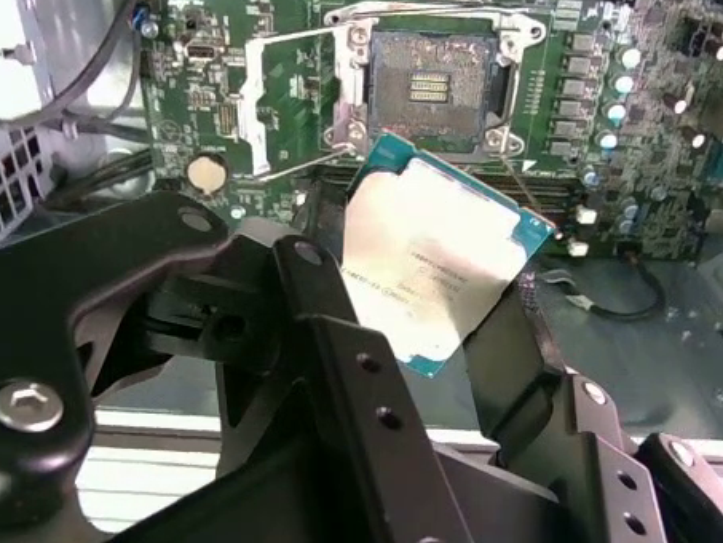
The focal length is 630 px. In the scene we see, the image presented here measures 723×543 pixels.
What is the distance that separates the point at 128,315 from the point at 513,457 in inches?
2.93

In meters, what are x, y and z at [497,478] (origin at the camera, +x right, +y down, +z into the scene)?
(0.019, 0.030, 0.089)

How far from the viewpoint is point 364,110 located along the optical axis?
318 millimetres

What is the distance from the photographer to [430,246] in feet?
0.472

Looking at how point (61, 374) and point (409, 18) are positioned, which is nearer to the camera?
point (61, 374)

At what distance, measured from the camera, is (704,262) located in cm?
30.9

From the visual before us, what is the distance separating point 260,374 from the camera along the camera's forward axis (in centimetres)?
11.0

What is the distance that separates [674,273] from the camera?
345mm

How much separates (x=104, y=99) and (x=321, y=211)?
253 millimetres

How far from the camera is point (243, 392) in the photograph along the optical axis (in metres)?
0.109

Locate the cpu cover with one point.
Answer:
[252,104]

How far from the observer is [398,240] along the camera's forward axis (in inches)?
5.64

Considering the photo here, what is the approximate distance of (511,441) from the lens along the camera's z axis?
124mm

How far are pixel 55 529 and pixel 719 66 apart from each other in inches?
13.24

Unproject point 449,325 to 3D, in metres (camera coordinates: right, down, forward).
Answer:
(0.022, 0.013, 0.155)

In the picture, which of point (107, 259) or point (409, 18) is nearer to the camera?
point (107, 259)

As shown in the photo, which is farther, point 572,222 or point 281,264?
point 572,222

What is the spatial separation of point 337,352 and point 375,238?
61 millimetres
